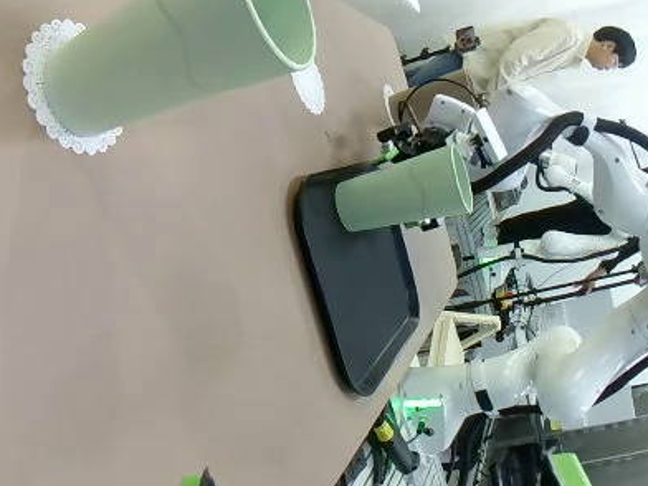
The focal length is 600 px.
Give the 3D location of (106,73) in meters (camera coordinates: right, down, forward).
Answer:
(-0.124, -0.096, 0.317)

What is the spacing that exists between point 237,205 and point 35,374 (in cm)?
28.8

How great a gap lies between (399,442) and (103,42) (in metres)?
0.85

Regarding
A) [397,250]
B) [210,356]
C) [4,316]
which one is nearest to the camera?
[4,316]

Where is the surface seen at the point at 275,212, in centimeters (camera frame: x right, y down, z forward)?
(-5.1, -3.2, 62.3)

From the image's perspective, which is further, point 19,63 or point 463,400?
point 463,400

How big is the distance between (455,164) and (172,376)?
0.41 m

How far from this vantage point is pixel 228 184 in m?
0.55

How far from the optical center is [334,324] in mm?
658

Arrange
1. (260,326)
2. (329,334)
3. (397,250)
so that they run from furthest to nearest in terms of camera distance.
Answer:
(397,250), (329,334), (260,326)

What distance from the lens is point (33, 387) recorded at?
290 mm

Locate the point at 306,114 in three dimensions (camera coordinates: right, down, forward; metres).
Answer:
(-0.025, -0.171, 0.790)

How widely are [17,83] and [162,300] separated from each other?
0.591ft

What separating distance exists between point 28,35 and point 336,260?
1.603 feet

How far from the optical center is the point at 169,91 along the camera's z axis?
32.7 cm

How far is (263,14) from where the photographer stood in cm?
34.6

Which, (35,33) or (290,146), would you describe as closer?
(35,33)

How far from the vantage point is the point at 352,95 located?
1035 mm

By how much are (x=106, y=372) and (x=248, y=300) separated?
196mm

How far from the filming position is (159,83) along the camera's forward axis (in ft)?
1.04

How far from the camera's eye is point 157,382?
0.39 meters

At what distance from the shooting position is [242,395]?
47.6cm

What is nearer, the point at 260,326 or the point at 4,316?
the point at 4,316
